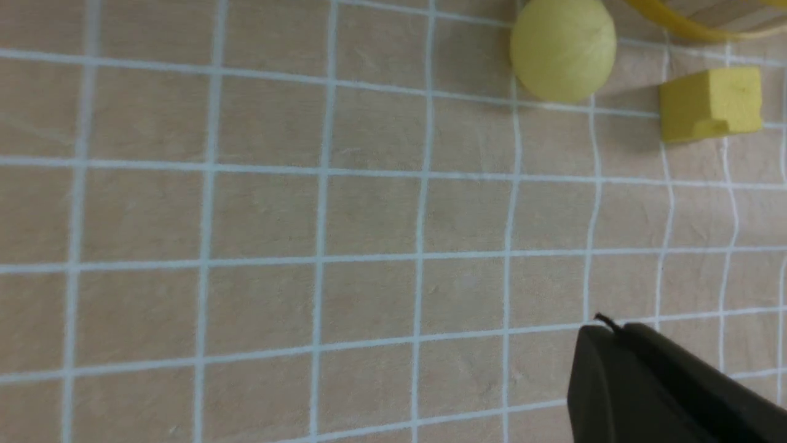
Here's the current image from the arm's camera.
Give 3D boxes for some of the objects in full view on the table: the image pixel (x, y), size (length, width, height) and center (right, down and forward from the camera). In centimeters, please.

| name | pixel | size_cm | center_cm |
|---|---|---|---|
| yellow cube | [718, 102] | [3.7, 3.4, 3.3] | [17.0, -6.1, 30.3] |

